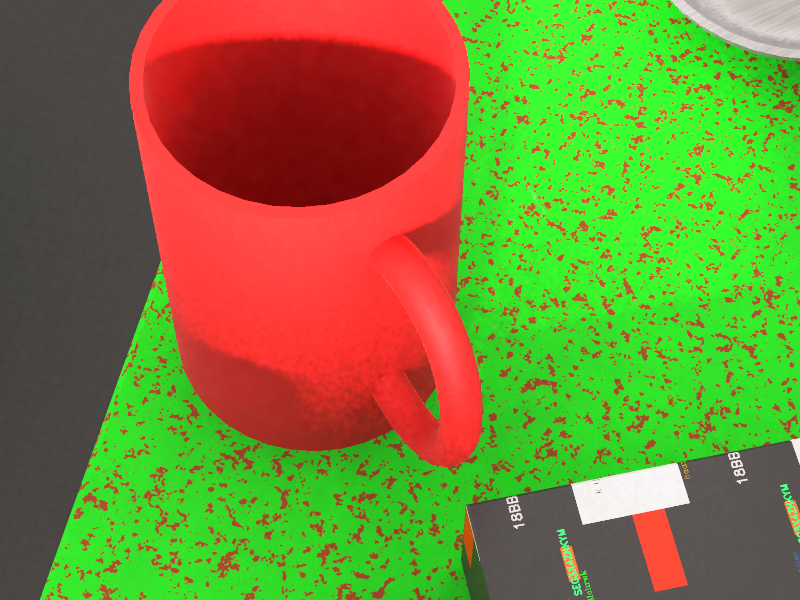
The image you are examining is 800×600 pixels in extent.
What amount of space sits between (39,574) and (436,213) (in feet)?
3.431

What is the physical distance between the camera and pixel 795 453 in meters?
0.471

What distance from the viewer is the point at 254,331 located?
458 millimetres

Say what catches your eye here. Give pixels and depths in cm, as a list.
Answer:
- mug (322, 275): 43.3 cm

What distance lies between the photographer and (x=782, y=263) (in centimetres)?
54.0

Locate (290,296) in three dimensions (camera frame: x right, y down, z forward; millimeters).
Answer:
(-25, -1, 440)

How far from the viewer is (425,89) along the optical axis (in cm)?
46.8

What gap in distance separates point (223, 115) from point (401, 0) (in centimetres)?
6.5

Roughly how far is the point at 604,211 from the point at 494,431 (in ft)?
0.249

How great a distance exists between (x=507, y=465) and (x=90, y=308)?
1.062 meters

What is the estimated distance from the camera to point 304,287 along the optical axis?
436 millimetres

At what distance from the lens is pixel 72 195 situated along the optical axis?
1.587 m

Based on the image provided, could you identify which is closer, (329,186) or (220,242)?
(220,242)

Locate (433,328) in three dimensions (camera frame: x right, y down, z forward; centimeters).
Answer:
(0.7, 0.6, 42.1)

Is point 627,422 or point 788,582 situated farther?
point 627,422

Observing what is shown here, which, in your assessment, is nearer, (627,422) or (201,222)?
(201,222)

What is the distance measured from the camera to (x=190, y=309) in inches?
18.53

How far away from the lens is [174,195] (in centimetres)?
42.5
